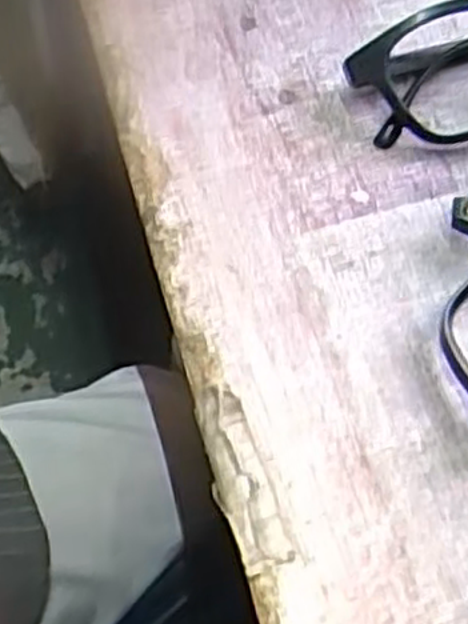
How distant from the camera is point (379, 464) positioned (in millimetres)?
280

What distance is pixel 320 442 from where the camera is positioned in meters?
0.284

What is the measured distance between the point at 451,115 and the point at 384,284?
77 mm

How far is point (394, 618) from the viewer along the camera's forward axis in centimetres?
26.3

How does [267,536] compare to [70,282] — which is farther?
[70,282]

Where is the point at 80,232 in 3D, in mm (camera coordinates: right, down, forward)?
(-191, -100, 1162)

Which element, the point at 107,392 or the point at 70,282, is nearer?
the point at 107,392

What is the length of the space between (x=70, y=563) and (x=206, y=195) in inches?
9.33

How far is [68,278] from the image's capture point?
113.2 cm

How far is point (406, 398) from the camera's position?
288 mm

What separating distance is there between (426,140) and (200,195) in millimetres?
83

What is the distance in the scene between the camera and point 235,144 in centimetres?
32.9

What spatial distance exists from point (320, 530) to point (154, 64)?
18.0 cm

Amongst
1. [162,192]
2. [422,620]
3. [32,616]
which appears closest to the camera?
[422,620]

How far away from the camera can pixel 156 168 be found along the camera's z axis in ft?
1.062

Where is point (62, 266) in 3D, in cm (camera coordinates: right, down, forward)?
(-21.1, -5.7, 114.5)

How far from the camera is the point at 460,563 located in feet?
0.878

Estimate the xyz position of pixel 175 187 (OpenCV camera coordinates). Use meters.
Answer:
(-0.020, -0.043, 0.320)

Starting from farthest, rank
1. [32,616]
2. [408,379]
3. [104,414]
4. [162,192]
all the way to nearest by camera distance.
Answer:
[104,414]
[32,616]
[162,192]
[408,379]

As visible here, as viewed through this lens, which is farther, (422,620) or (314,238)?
(314,238)

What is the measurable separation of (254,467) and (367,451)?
35mm

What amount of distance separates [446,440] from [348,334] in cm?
4.5

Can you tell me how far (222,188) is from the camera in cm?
32.0
